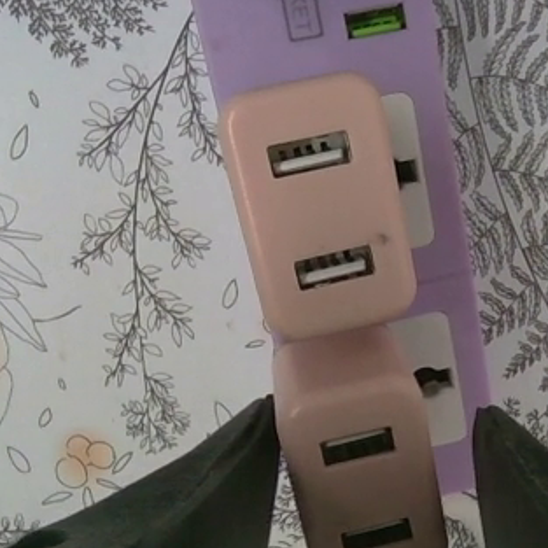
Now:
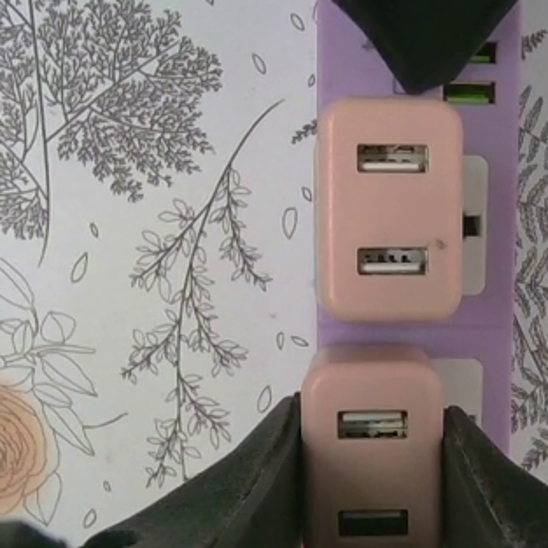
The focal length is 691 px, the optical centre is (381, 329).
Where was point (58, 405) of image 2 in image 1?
[4, 296]
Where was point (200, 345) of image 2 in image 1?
[158, 233]
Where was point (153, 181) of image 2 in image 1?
[99, 42]
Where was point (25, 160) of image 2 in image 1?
out of view
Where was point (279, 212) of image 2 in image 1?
hidden
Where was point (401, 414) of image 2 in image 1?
moved
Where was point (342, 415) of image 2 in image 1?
moved
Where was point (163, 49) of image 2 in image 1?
out of view
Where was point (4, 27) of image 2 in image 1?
out of view
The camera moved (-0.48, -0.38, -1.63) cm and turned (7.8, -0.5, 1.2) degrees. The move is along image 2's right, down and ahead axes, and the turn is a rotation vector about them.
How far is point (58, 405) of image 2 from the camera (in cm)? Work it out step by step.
In image 1: (4, 296)
Lens distortion: small
Corrected for the turn = (4, 296) rotated by (-7.8, 0.5, -1.2) degrees = (11, 398)
Disparity in x = 11 − 58 = -47 px
Pixels from centre = 11 − 381 = -370 px
Depth = (focal length × move right − pixels from centre × move ahead) / disparity = (691 × (-0.48) − (-370) × (-1.63)) / (-47) = (-331.68 − 603.1) / (-47) = -934.78 / (-47) = 19.9 cm
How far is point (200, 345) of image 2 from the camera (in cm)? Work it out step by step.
In image 1: (158, 233)
Lens distortion: small
Corrected for the turn = (158, 233) rotated by (-7.8, 0.5, -1.2) degrees = (166, 332)
Disparity in x = 166 − 200 = -34 px
Pixels from centre = 166 − 381 = -215 px
Depth = (focal length × move right − pixels from centre × move ahead) / disparity = (691 × (-0.48) − (-215) × (-1.63)) / (-34) = (-331.68 − 350.45) / (-34) = -682.13 / (-34) = 20.1 cm
